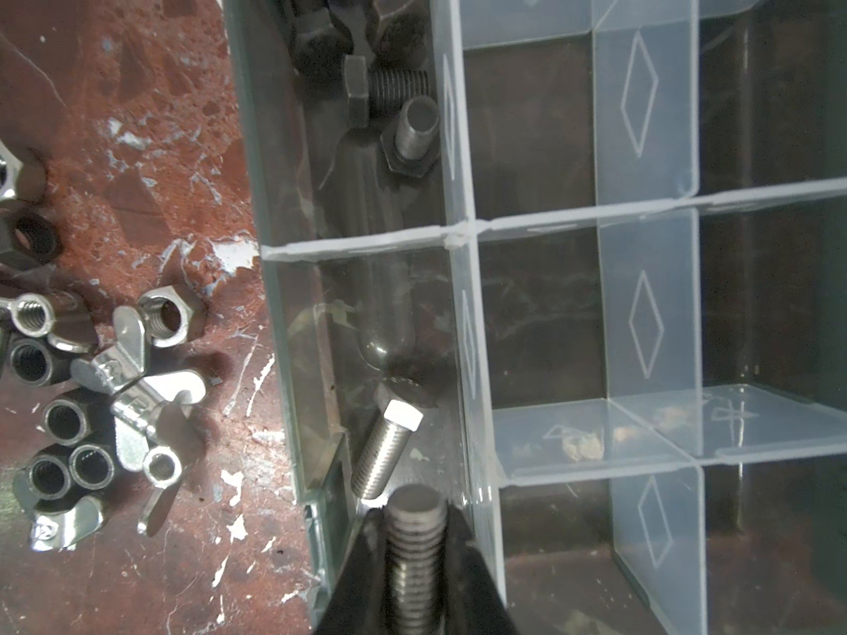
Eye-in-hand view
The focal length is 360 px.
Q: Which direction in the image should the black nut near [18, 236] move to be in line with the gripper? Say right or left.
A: right
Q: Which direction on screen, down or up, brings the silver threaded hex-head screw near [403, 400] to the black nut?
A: up
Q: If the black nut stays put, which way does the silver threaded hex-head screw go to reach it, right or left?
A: left
